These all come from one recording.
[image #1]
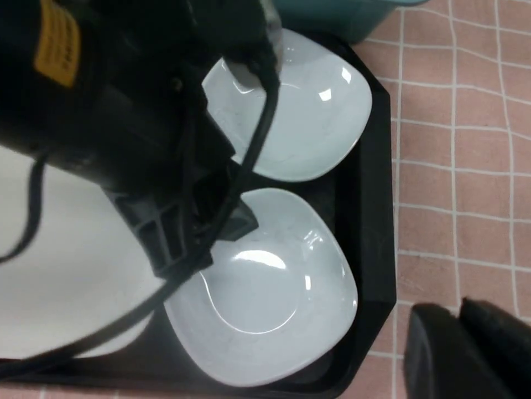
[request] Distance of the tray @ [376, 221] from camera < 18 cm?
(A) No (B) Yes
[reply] (A)
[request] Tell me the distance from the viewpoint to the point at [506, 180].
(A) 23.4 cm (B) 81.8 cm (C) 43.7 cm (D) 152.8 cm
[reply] (C)
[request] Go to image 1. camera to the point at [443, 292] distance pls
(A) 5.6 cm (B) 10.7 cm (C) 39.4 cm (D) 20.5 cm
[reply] (C)
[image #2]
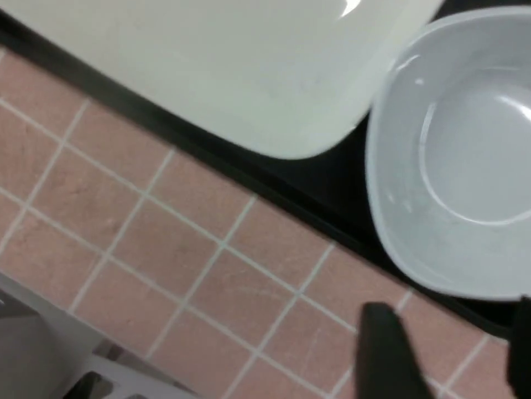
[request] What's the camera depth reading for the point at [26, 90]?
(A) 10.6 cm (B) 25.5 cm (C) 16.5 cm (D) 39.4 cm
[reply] (B)
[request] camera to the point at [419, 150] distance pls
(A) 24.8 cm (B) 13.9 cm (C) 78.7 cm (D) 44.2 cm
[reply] (A)
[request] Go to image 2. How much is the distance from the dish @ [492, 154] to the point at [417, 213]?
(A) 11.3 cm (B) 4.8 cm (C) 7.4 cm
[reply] (B)
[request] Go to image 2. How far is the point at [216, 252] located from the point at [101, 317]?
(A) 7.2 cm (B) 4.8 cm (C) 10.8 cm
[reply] (A)
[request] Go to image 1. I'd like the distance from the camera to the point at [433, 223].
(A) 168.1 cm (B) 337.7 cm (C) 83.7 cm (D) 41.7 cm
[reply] (D)
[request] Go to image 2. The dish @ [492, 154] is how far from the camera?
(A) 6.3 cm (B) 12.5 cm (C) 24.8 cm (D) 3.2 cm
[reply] (C)
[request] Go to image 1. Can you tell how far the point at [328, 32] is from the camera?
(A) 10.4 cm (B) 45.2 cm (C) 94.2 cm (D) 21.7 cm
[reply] (B)
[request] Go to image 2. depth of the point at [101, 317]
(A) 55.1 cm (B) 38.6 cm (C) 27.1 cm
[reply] (C)
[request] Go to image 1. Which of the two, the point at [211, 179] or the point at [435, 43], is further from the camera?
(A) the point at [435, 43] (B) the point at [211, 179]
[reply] (A)
